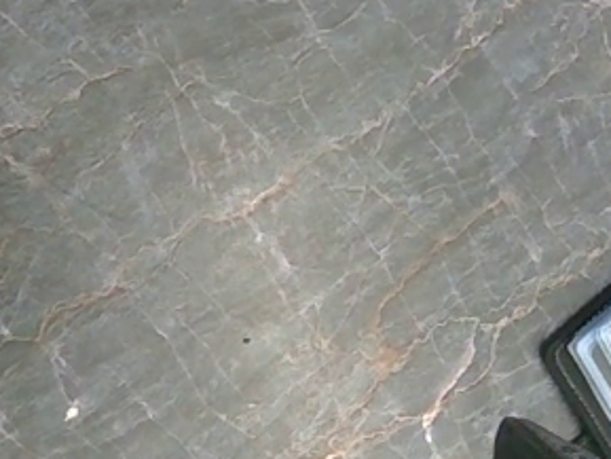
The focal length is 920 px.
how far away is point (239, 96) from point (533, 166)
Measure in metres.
0.107
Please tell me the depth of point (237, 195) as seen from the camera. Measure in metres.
0.286
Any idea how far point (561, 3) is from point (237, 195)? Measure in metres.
0.128
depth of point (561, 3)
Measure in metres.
0.319
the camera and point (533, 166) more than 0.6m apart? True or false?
false
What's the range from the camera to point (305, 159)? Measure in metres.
0.293
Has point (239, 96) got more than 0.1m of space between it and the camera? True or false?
true
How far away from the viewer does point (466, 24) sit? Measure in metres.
0.307
